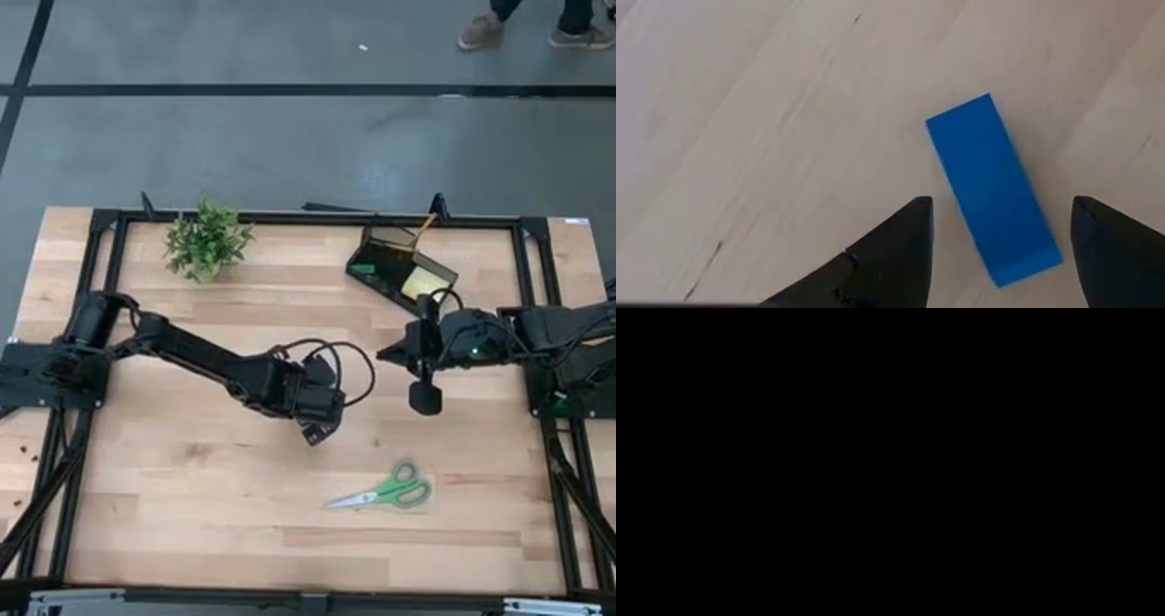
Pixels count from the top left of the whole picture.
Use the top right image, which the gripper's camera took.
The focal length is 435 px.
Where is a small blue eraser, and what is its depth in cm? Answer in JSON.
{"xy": [994, 190], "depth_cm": 11.4}
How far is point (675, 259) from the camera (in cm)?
13.0
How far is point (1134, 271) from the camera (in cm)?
6.9
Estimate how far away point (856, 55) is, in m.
0.129
